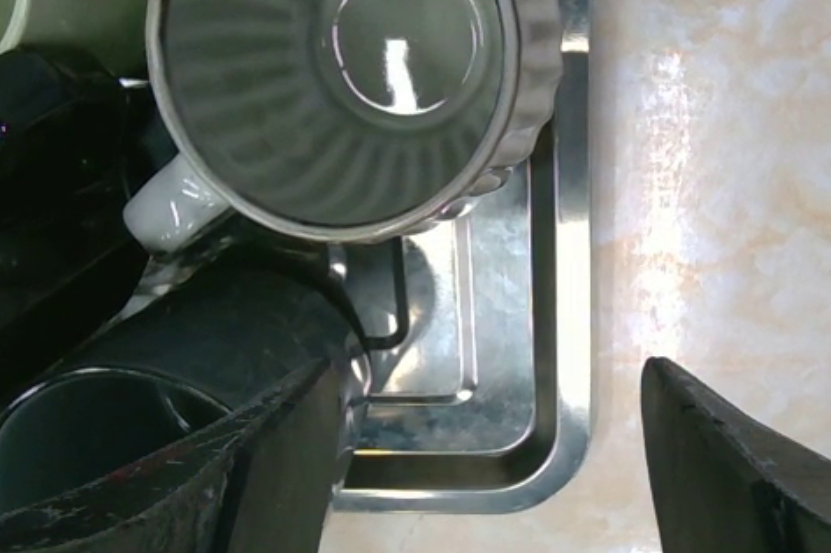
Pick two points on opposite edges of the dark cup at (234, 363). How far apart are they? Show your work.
True span ~ 10.2 cm
Edge pixels: (11, 405), (357, 341)
Apparent span = sqrt((357 - 11)**2 + (405 - 341)**2) = 352 px
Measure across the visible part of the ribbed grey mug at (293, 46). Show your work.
True span ~ 9.6 cm
Edge pixels: (148, 51), (559, 37)
Apparent span = sqrt((559 - 148)**2 + (51 - 37)**2) = 411 px
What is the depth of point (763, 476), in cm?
8.7
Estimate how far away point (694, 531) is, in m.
0.110
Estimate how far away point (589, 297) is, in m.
0.261
